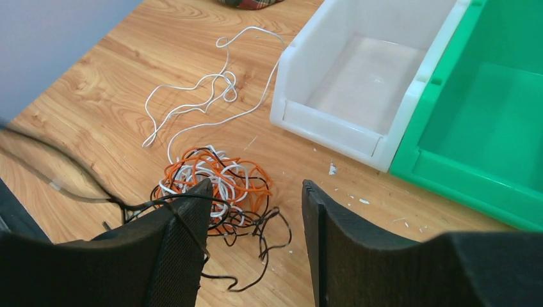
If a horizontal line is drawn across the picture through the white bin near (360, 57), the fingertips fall below it.
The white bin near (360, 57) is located 9.7 inches from the end effector's fingertips.
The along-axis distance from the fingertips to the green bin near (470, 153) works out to 2.9 inches.
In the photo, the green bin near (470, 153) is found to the right of the gripper.
